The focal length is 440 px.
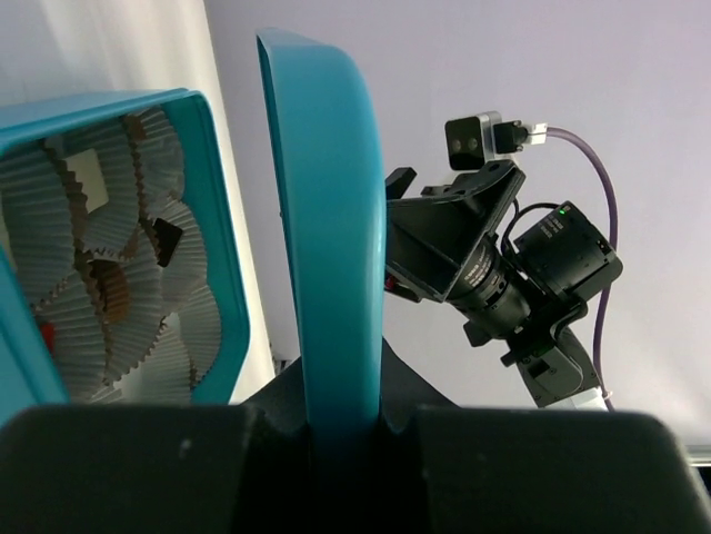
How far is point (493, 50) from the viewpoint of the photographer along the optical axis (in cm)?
52.9

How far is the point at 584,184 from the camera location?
1.988 feet

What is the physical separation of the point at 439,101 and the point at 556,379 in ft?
1.220

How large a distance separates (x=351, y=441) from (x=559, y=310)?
327 millimetres

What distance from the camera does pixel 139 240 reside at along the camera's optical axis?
23.6 centimetres

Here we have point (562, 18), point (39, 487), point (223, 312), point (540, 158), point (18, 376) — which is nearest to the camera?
point (39, 487)

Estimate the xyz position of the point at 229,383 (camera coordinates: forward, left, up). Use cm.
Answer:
(29.2, 8.5, -7.6)

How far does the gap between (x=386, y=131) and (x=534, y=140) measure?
0.284 meters

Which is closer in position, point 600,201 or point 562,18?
point 562,18

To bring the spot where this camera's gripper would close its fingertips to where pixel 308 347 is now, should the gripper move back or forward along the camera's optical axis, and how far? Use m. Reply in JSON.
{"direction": "back", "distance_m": 0.086}

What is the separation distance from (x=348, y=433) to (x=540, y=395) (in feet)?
1.171

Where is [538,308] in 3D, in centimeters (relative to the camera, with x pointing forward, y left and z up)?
(35.9, -15.0, -3.2)

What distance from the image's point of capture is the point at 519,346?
1.190 ft

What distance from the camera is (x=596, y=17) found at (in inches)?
20.03

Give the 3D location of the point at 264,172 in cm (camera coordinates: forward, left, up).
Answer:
(58.6, 12.3, 12.9)

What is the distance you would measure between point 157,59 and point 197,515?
36.7 centimetres

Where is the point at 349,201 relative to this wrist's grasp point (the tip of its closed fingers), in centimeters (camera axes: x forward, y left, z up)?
(-9.2, -0.2, 2.7)

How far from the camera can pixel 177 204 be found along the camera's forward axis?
0.278 m

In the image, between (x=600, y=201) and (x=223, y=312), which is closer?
(x=223, y=312)

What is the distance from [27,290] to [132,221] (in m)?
0.076

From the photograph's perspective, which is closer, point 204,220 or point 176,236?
point 176,236

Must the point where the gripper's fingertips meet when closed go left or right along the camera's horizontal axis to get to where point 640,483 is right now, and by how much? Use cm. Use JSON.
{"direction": "right", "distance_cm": 2.4}

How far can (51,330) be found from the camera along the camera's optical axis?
0.601ft

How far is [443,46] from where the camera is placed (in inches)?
20.75

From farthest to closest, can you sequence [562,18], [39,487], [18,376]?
[562,18], [18,376], [39,487]

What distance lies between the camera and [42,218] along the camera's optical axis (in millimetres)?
171

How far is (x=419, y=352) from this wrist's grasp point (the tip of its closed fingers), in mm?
660
